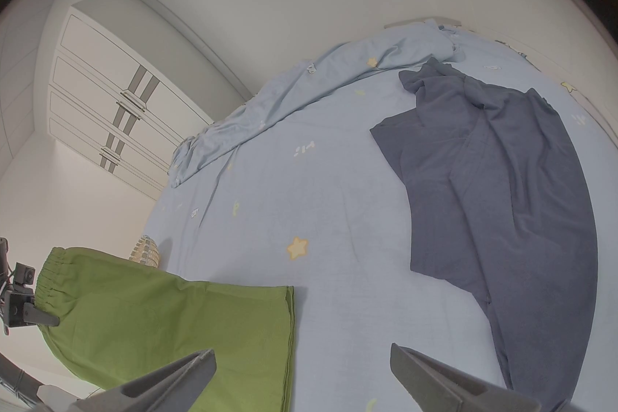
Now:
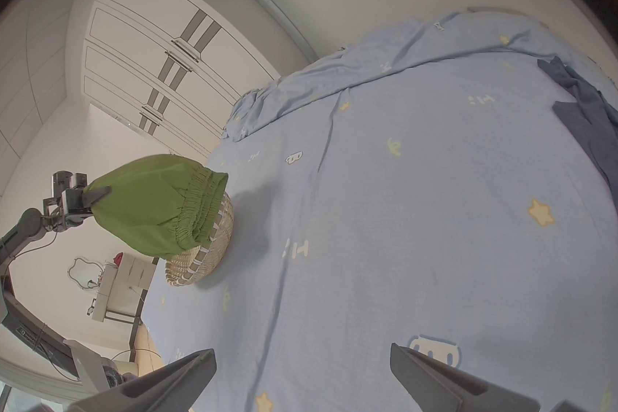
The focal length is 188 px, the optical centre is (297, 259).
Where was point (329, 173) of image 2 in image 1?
[203, 229]
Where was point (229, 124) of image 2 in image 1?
[170, 170]
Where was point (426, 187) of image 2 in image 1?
[237, 240]
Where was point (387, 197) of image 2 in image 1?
[220, 248]
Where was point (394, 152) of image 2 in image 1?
[233, 212]
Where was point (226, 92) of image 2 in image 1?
[172, 137]
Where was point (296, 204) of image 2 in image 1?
[186, 252]
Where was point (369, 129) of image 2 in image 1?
[230, 191]
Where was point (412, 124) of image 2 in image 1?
[251, 185]
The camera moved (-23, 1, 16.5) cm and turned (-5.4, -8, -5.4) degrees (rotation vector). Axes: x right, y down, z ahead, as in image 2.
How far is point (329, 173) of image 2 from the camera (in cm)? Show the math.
Same point in image 1: (203, 229)
Lens distortion: too large to triangulate
Estimated depth ≈ 31.9 cm
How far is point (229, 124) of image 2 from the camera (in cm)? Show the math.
Same point in image 1: (170, 170)
Lens distortion: too large to triangulate
Estimated depth ≈ 83.9 cm
